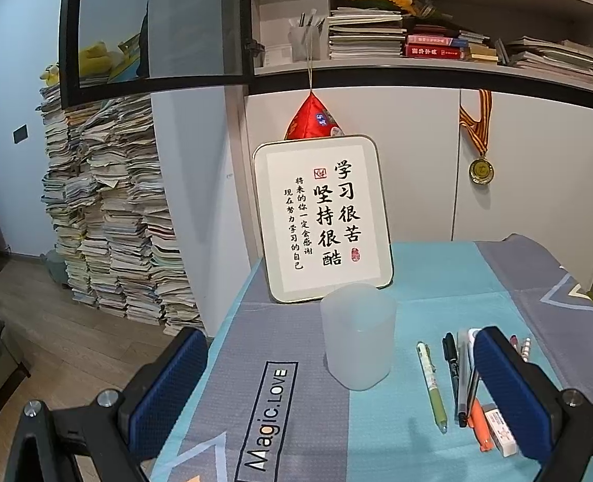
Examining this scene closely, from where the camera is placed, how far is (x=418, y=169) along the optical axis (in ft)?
2.282

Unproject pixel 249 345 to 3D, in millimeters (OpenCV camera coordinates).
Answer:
(-63, 134, 394)

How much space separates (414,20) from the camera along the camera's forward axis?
66.7cm

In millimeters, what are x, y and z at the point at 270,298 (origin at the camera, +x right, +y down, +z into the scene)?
(-41, 87, 481)

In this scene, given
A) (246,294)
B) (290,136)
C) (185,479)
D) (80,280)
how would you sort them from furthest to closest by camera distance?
1. (80,280)
2. (290,136)
3. (246,294)
4. (185,479)

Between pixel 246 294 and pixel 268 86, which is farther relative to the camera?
pixel 268 86

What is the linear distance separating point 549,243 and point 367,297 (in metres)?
0.709

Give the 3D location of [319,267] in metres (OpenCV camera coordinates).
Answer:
(0.033, 0.039, 0.466)

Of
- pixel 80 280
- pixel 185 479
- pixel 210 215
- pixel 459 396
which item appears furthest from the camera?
pixel 80 280

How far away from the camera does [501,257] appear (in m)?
0.500

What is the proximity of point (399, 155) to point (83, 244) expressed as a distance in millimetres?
1316

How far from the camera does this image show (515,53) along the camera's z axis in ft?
2.084

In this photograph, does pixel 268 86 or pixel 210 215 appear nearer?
pixel 268 86

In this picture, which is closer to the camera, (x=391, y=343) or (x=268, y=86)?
(x=391, y=343)

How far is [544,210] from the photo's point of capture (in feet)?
2.106

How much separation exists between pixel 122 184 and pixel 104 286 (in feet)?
1.816

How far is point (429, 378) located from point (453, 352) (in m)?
0.051

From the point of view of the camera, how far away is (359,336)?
276 millimetres

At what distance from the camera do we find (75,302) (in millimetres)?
1411

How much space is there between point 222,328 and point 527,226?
2.510 feet

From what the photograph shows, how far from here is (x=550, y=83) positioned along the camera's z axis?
52.3 cm

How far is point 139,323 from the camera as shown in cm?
124.7

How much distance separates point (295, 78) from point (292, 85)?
0.068 ft
